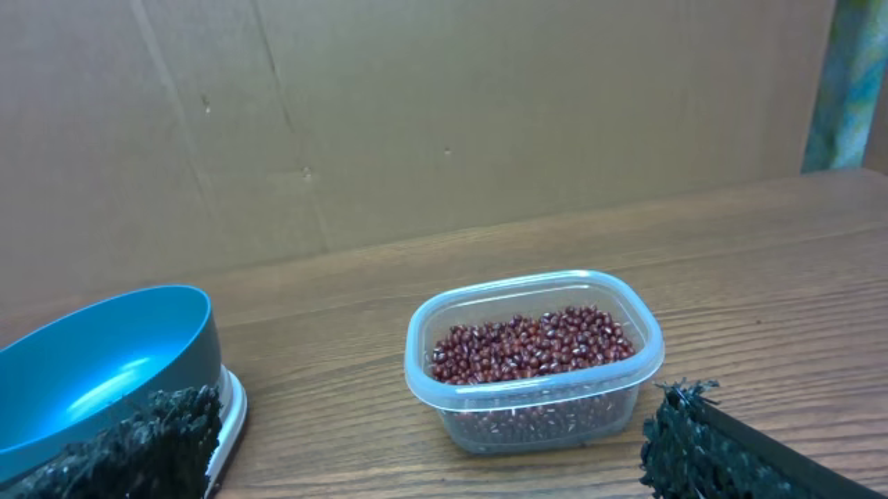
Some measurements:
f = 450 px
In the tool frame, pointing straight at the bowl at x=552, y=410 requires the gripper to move down.
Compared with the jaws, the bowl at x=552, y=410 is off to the right.
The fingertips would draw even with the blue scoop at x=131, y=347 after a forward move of 239 millimeters.
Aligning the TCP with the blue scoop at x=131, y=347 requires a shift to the left.
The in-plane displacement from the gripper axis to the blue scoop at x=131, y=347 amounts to 267 millimeters left and 165 millimeters down.
